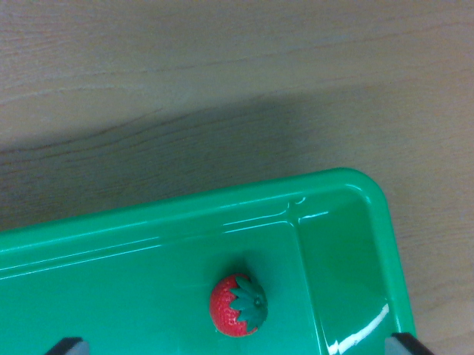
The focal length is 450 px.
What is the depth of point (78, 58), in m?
0.372
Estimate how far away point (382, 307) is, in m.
0.263
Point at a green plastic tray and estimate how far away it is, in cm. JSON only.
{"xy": [122, 279], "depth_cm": 36.5}
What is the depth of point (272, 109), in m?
0.383
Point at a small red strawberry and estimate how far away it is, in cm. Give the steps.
Pixel: (238, 308)
Edges: (238, 274), (238, 336)
Span in the image = 336 - 274 = 62 px
True span ~ 4.5 cm
Depth = focal length * true span / span in the image = 450 * 4.5 / 62 = 32.7 cm
